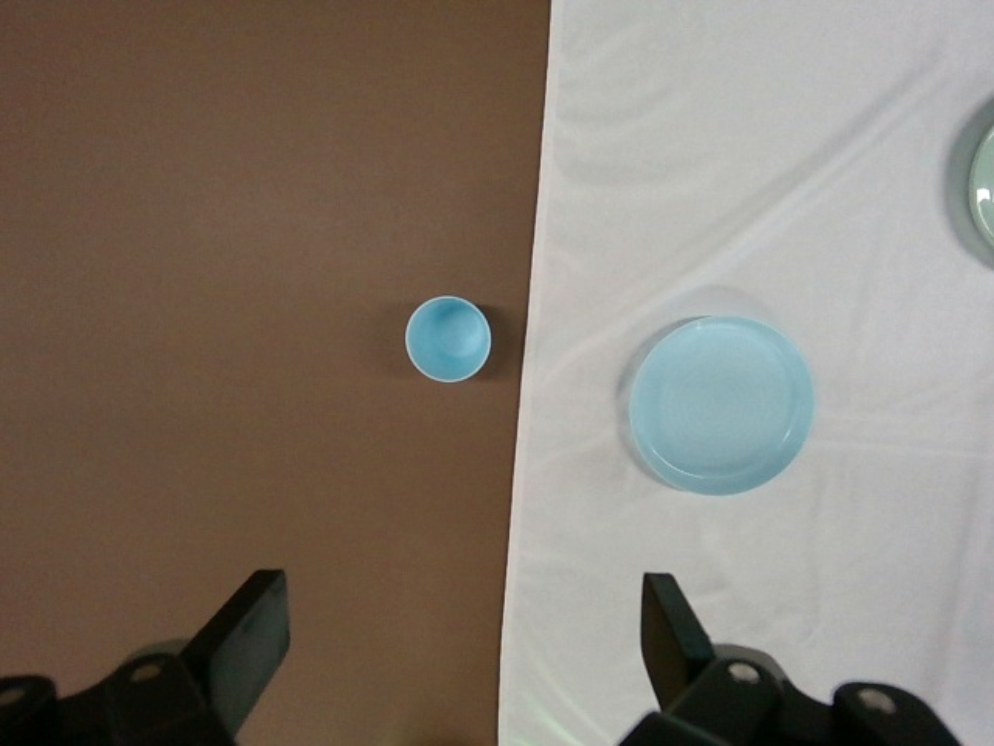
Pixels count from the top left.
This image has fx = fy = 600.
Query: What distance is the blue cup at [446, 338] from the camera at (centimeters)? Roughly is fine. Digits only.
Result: 61
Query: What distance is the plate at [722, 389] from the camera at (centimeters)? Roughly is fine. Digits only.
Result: 61
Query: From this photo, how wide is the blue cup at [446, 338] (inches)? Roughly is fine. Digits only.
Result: 3
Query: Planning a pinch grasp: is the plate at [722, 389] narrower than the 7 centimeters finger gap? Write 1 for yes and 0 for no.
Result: 0
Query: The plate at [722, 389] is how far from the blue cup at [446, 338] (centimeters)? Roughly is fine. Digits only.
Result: 29
